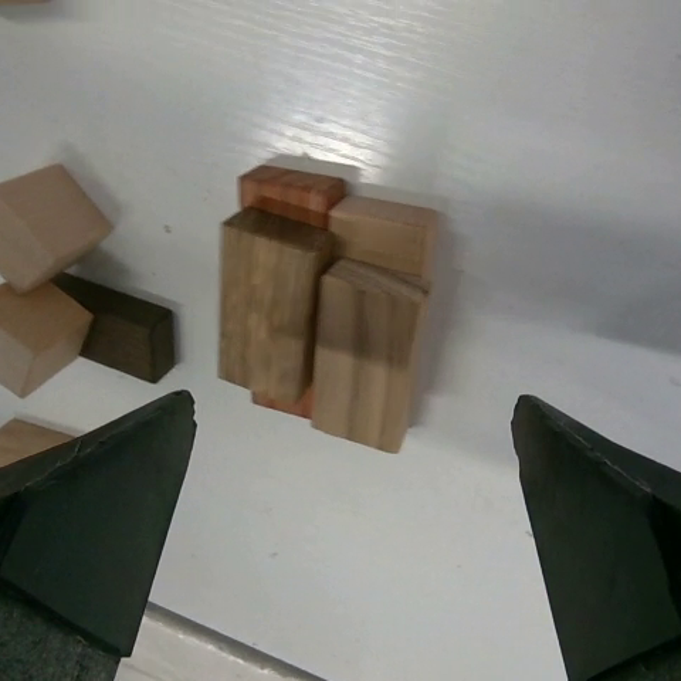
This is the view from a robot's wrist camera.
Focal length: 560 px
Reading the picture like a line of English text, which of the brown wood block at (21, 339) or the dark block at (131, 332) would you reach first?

The brown wood block

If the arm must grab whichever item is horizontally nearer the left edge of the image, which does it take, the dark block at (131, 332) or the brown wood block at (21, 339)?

The brown wood block

